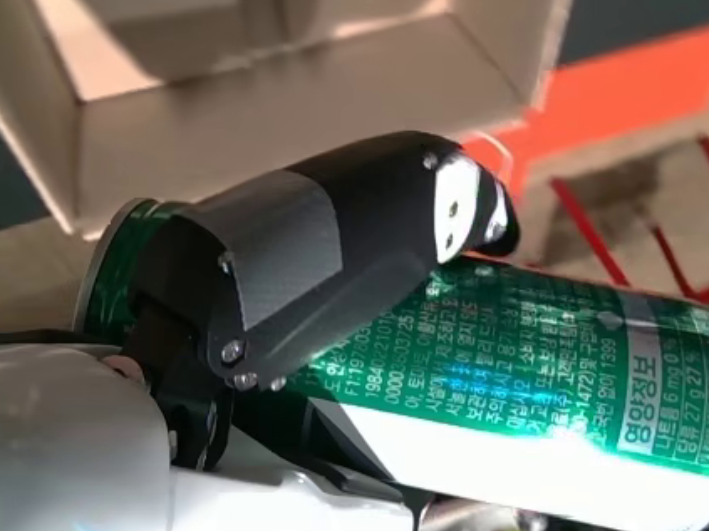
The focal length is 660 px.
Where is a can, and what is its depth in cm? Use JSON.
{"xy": [590, 402], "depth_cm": 12.2}
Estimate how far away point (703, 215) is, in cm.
214.1
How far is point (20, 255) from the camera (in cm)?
141.9
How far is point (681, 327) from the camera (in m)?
0.132
